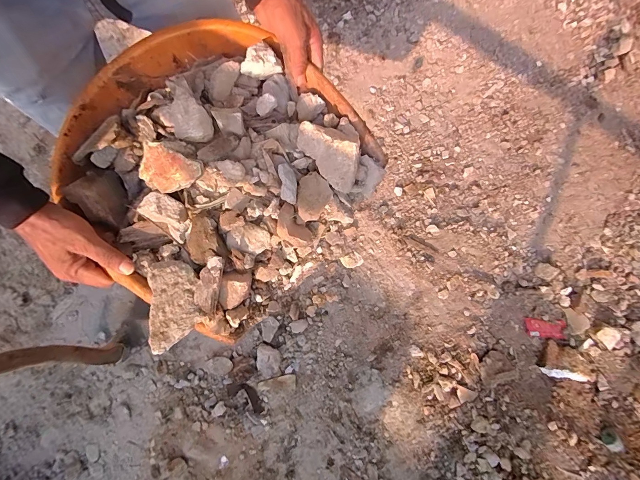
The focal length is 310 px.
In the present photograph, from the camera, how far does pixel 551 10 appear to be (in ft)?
4.15

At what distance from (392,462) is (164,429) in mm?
702

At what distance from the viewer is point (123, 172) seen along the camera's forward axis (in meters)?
0.45

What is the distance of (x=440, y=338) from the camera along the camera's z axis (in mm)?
1009

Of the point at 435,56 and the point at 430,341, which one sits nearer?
the point at 430,341

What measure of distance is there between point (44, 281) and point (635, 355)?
1.95m

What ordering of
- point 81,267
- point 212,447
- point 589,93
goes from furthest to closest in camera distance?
point 589,93 → point 212,447 → point 81,267

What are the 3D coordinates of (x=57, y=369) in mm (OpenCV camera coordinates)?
(-815, 401, 978)

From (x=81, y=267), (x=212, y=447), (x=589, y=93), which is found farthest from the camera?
(x=589, y=93)

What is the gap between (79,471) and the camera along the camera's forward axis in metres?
0.93

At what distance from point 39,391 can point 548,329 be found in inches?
64.10

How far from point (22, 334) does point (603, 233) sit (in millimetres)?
1978

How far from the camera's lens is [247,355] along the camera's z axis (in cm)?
100.2

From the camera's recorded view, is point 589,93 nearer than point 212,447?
No

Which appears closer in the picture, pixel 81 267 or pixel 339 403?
pixel 81 267

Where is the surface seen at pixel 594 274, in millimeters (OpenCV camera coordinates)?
(975, 122, 1119)

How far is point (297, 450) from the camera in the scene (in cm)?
97.6

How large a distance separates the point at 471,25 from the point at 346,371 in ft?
4.59

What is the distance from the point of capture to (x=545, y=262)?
110.2cm

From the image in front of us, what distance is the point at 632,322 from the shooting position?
42.28 inches

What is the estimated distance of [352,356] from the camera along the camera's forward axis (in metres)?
1.02

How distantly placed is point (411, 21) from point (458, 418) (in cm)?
147.4

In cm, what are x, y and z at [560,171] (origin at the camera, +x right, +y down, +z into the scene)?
(89.8, -25.5, 117.2)
